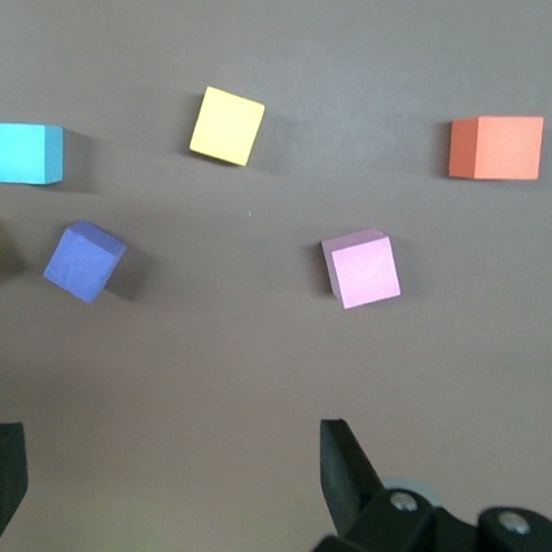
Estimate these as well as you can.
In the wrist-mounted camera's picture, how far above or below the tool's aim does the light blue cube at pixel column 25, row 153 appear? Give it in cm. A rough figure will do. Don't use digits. Eleven centimetres up.
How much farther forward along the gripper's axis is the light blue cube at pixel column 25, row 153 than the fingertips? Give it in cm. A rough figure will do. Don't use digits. Thirty-six centimetres.
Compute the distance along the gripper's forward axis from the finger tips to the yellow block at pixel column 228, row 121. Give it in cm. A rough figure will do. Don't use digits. Thirty-four centimetres.
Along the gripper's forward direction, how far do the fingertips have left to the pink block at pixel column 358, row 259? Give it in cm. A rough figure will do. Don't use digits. Thirty-five centimetres.
